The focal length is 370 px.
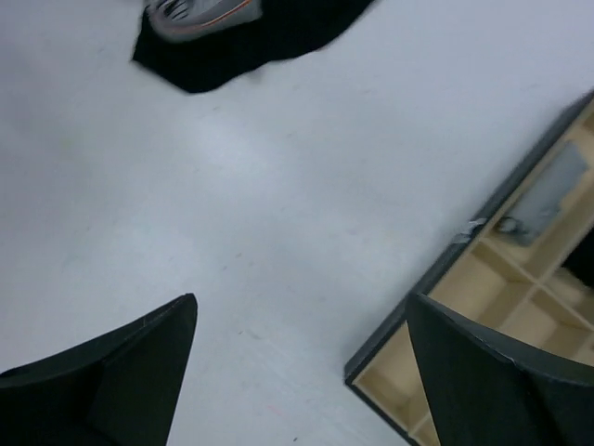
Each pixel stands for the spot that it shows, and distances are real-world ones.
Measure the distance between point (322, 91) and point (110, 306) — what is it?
0.317m

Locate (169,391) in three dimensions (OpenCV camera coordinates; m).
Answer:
(-0.044, 0.053, 0.118)

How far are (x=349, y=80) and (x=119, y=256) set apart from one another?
306 millimetres

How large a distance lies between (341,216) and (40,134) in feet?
1.155

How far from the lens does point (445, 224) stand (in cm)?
35.7

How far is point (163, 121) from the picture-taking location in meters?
0.396

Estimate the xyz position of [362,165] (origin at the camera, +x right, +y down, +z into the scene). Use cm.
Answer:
(5.9, -6.4, 37.1)

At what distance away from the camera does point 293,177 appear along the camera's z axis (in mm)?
376

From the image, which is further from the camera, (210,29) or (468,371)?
(210,29)

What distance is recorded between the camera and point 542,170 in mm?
309

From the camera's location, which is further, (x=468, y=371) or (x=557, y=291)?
(x=557, y=291)

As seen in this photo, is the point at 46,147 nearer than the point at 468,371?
No

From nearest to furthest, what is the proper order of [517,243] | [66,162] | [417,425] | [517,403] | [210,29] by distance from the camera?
[517,403] → [417,425] → [517,243] → [210,29] → [66,162]

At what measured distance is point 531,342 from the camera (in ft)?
1.078

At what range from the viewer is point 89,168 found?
0.399 metres

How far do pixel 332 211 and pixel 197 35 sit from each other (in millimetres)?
227

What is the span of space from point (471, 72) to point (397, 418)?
1.110ft

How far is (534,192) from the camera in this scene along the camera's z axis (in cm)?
31.0

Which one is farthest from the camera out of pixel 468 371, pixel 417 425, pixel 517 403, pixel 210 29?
pixel 210 29

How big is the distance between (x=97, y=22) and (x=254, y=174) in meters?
0.263

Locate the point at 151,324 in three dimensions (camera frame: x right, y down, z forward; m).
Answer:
(-0.044, 0.028, 0.106)

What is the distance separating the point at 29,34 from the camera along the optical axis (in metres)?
0.424

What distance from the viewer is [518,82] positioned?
36.4cm
